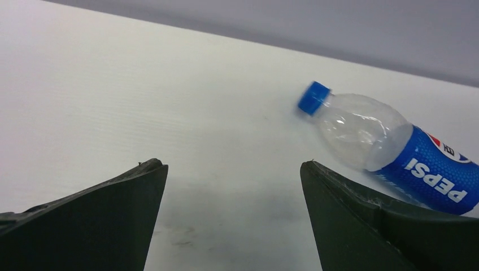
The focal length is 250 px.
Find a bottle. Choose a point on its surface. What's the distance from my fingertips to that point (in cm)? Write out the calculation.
Where the fingertips would meet: pixel (232, 165), depth ≈ 14.9 cm
Bottle: pixel (374, 140), depth ≈ 21.3 cm
Forward = object depth - fingertip depth = 21.3 - 14.9 = 6.4 cm
Right of the fingertips ≈ 12.3 cm
Down from the fingertips ≈ -1.3 cm
Distance = √(forward² + right² + down²) = √(6.4² + 12.3² + (-1.3)²) = 13.9 cm
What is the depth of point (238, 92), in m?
0.248
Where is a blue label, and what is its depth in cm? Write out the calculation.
Location: (430, 171)
Edges: (418, 200), (451, 148)
Apparent size = √((451 - 418)² + (200 - 148)²) = 62 px
Real size ≈ 5.2 cm
Depth = focal length · real size / apparent size = 250 · 5.2 / 62 = 21.0 cm
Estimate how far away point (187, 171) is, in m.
0.212
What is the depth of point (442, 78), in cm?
32.7
